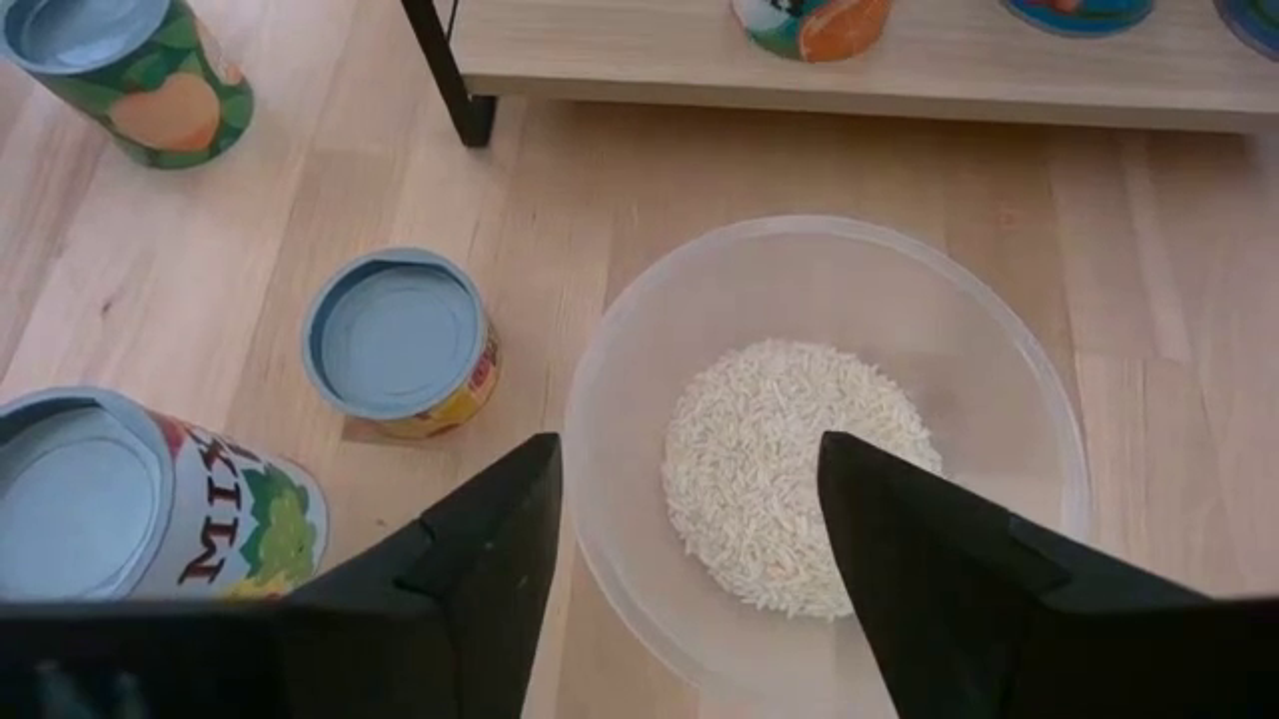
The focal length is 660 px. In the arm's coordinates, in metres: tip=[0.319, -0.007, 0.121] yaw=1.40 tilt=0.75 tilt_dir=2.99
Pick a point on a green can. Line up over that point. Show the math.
Green can: pixel (126, 58)
Spot straight below the gripper: (677, 549)
Offset right in the picture ≈ -0.202 m
Offset up in the picture ≈ 0.171 m
Picture right, in the arm's axes = (cos(yaw), sin(yaw)) = (cos(1.40), sin(1.40)) = (0.170, 0.985)
Picture up, in the arm's axes = (-sin(yaw), cos(yaw)) = (-0.985, 0.170)
Move = offset right · picture right + offset up · picture up = -0.202 · (0.170, 0.985) + 0.171 · (-0.985, 0.170) = (-0.203, -0.170) m
Goal = tip + move = (0.319, -0.007) + (-0.203, -0.170) = (0.116, -0.177) m
Length of the move = √((-0.203)² + (-0.170)²) = 0.265 m
Lined up already (within 0.02 m)? 0.265 ≥ 0.02, so no
